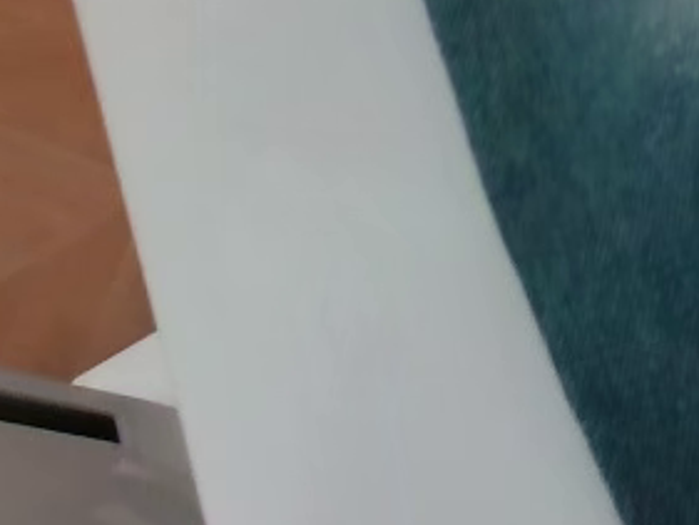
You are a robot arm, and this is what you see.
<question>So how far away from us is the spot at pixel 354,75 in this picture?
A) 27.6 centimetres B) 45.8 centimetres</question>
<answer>A</answer>
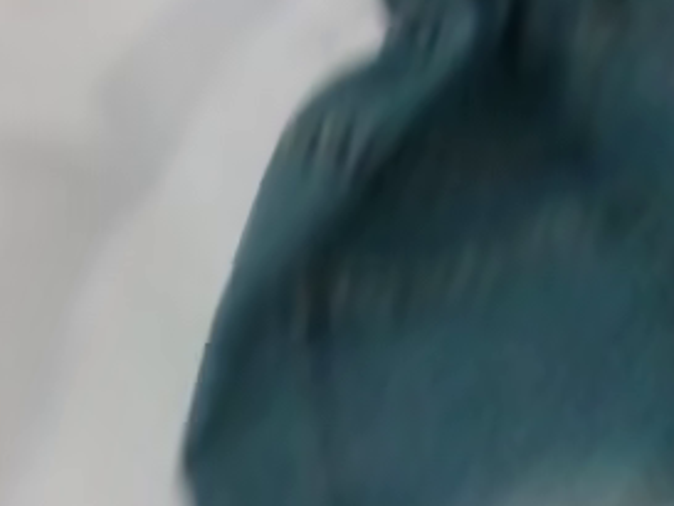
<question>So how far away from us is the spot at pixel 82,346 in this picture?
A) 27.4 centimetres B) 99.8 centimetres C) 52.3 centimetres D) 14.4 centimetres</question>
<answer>C</answer>
